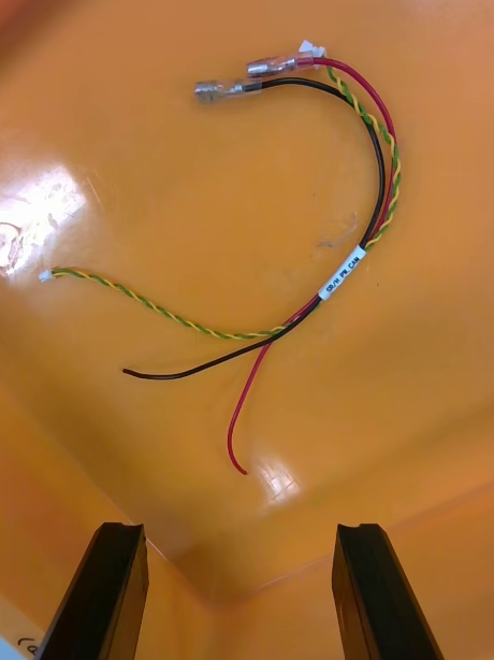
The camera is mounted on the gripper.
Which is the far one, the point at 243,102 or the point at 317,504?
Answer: point at 317,504
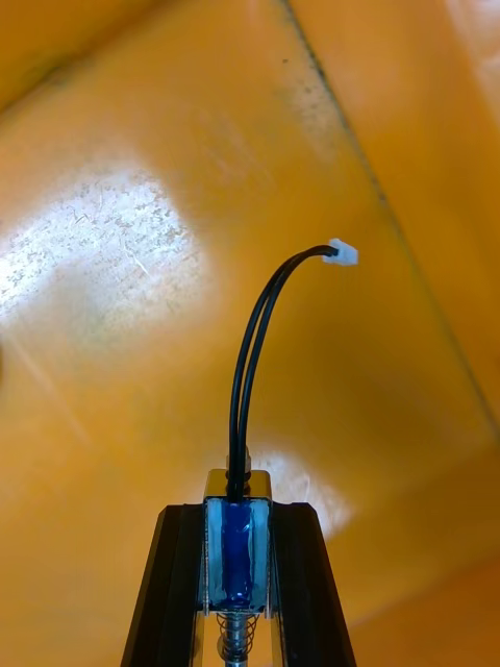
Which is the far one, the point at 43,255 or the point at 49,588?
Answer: point at 49,588
